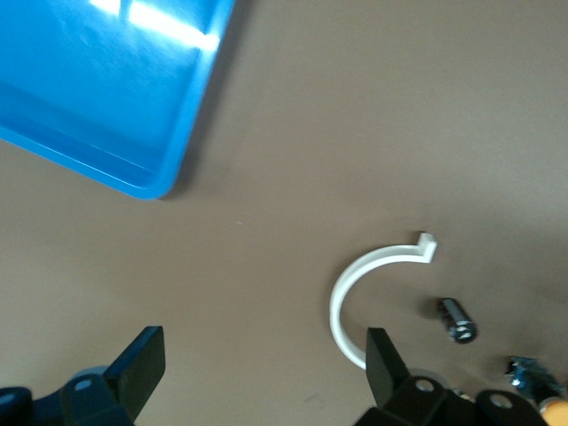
How far is pixel (493, 83) from where the picture was taken? Tell me briefly.

Estimated at 326 mm.

How far into the scene is pixel (32, 50), counting from the camera? Tell me briefly.

Depth: 358 mm.

What is the depth value of pixel (544, 338)? Tell me briefly.

About 398 mm.

Compared with pixel (426, 108), is pixel (317, 328) farther from the camera? Reply YES or NO.

YES

Guess how far pixel (235, 157) is from the lens. Tell me briefly.

Close to 371 mm.

Compute the depth of pixel (428, 324) in camera coordinates. Tell me briefly.

Roughly 408 mm.

